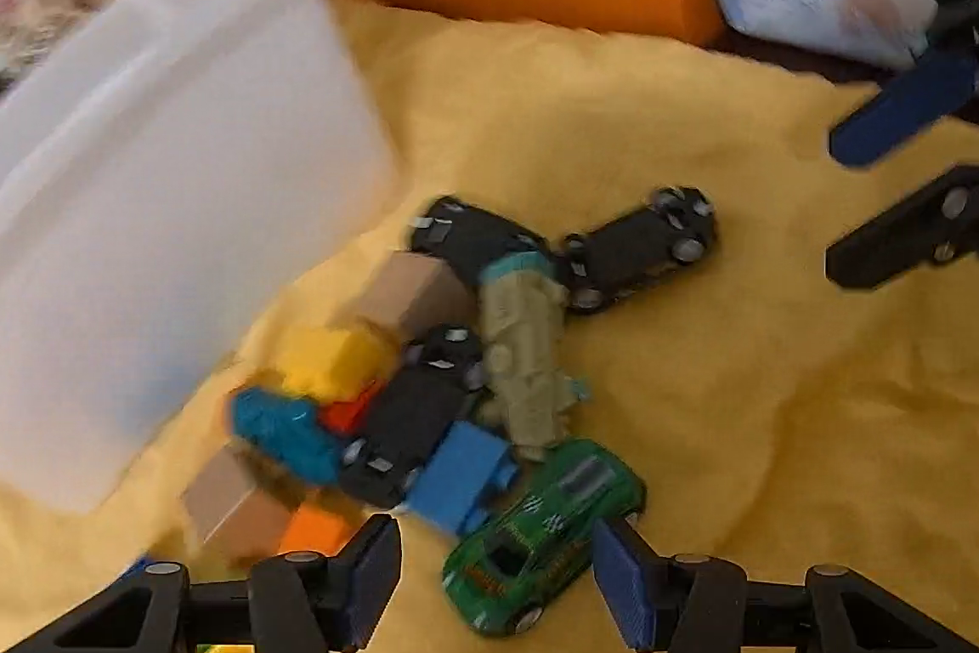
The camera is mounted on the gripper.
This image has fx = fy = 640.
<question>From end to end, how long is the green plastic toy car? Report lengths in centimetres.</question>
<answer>Probably 6.1 cm.</answer>
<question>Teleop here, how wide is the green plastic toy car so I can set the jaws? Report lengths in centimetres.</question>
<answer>Maybe 2.7 cm.</answer>
